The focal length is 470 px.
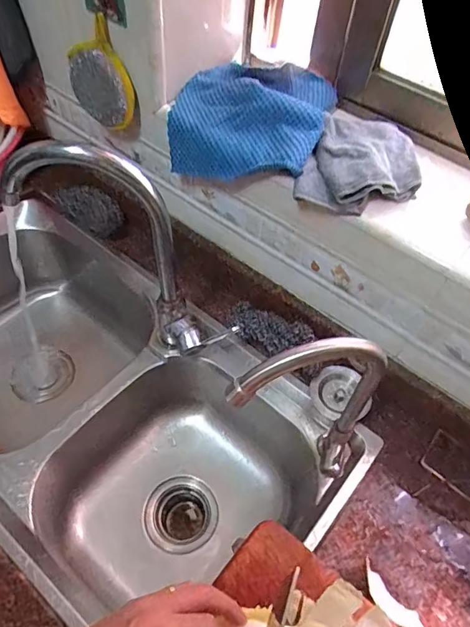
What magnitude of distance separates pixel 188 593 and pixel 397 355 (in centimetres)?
37.9

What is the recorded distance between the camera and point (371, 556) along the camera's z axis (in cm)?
53.7

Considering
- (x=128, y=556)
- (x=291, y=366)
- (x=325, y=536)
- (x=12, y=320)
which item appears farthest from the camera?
(x=12, y=320)

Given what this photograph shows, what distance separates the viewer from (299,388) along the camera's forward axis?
0.657 m

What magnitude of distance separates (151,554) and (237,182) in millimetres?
545

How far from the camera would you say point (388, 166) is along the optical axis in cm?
54.8

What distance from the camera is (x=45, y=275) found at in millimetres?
942

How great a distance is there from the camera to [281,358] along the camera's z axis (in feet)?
1.278

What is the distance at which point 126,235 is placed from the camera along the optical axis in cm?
81.2

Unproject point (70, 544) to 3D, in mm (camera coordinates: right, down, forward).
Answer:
(-231, 325, 664)

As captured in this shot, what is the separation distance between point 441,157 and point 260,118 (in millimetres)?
243

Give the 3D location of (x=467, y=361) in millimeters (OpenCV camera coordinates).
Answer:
(271, 56, 549)

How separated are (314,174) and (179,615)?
463 mm

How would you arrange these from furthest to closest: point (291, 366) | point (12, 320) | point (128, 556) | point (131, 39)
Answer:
point (12, 320) → point (128, 556) → point (131, 39) → point (291, 366)

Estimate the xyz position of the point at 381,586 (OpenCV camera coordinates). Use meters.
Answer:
(0.160, 0.299, 0.515)

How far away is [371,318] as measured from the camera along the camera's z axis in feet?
2.028

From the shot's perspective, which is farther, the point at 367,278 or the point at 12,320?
the point at 12,320

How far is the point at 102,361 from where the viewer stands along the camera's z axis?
33.76 inches

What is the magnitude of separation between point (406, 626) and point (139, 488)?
1.341 ft

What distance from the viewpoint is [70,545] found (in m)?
0.663

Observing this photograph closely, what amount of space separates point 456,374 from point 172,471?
44.3 centimetres

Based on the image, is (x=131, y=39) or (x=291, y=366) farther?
(x=131, y=39)

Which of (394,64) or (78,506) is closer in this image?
(394,64)
